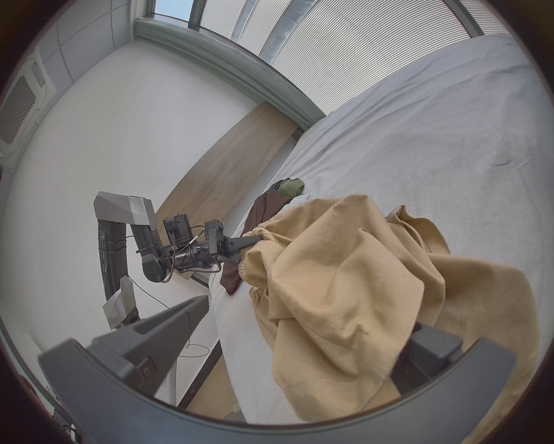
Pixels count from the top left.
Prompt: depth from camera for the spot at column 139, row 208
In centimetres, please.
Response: Looks like 25.6 cm.

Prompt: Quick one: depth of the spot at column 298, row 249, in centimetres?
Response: 15.6 cm from the camera.

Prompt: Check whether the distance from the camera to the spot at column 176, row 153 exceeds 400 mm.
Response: yes

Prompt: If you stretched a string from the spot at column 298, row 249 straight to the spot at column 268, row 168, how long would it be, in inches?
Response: About 41.6 in.

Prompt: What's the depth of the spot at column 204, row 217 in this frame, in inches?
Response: Somewhere near 34.4 in.

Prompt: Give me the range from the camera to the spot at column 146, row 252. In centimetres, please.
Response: It's about 26.2 cm away.

